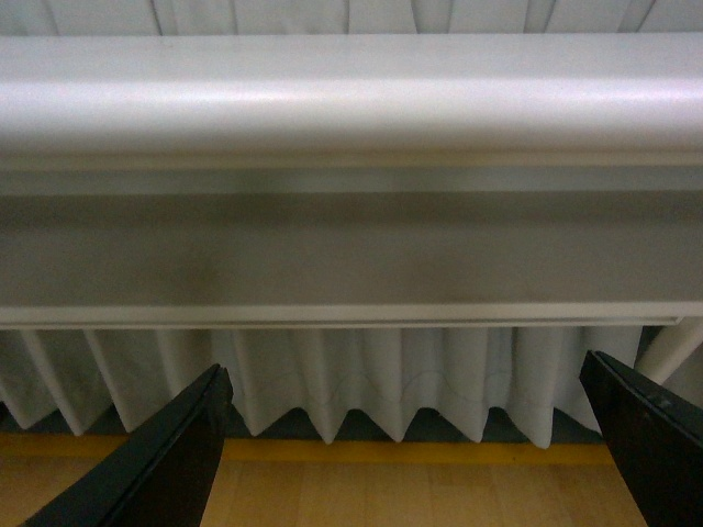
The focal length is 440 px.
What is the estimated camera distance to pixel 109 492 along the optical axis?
0.208 ft

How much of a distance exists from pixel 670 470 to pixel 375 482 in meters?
0.79

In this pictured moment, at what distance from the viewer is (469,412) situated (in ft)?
2.63

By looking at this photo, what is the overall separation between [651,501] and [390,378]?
76.2 cm

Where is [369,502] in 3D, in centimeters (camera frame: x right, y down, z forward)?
(3.1, 41.0, 76.3)

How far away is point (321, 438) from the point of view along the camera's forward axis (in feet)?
2.71

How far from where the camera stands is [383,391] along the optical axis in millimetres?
819

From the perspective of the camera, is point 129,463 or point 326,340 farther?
point 326,340

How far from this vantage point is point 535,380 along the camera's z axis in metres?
0.81

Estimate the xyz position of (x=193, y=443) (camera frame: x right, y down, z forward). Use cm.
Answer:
(-2.9, 3.2, 8.1)

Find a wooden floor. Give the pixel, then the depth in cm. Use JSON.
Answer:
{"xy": [363, 489], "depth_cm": 77.9}

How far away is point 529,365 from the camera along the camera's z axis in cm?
81.5

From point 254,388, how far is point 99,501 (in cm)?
78.0

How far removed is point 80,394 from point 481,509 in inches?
29.73

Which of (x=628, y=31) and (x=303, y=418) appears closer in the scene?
(x=628, y=31)

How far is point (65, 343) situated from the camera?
81.8 centimetres

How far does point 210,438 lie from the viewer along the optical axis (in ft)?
0.29
